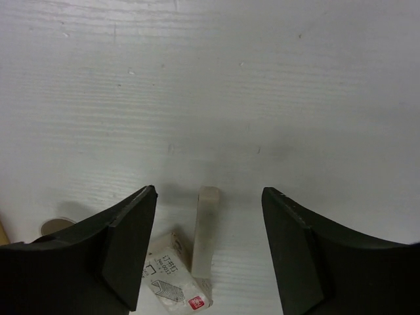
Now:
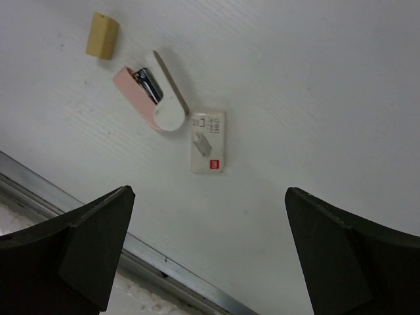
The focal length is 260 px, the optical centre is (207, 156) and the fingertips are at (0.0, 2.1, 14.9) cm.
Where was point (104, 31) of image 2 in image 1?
out of view
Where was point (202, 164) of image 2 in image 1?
[182, 310]
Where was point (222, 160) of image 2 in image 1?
[203, 293]
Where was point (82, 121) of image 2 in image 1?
out of view
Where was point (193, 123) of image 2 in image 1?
[142, 274]
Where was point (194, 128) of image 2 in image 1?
[147, 279]
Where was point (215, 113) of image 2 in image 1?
[161, 252]
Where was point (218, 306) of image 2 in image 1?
out of view
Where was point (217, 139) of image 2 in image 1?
[180, 276]
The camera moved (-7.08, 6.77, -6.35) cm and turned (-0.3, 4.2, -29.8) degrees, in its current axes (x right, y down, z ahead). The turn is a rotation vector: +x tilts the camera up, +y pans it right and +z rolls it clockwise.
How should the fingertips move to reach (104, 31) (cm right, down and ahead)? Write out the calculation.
In image 1: out of view, so can't triangulate
Estimated depth ≈ 19.8 cm
Right of the camera ≈ -8.0 cm
Down from the camera ≈ -9.7 cm
From the fingertips = (right, down, depth) − fingertips = (-8.0, -9.7, 19.8) − (0.0, 2.1, 14.9) = (-8.0, -11.8, 4.9) cm
Between the fingers? no
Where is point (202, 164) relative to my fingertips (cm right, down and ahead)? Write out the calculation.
In image 1: (182, 310)
Lens distortion: small
Without the rotation = (182, 310) rotated by (0.3, -4.2, 29.8) degrees = (89, 273)
Parallax in x = 89 − 202 = -113 px
Pixels from centre = 89 − 207 = -118 px
Depth = (focal length × move right − pixels from centre × move ahead) ÷ parallax = (260 × (-7.08) − (-118) × (-6.35)) ÷ (-113) = (-1840.8 − 749.3) ÷ (-113) = -2590.1 ÷ (-113) = 22.9 cm
Right of the camera = (x − centre x) × depth ÷ focal length = (202 − 207) × 22.9 ÷ 260 = -0.4 cm
Down from the camera = (y − centre y) × depth ÷ focal length = (164 − 156) × 22.9 ÷ 260 = 0.7 cm
From the fingertips = (right, down, depth) − fingertips = (-0.4, 0.7, 22.9) − (0.0, 2.1, 14.9) = (-0.4, -1.4, 8.0) cm
Between the fingers? no
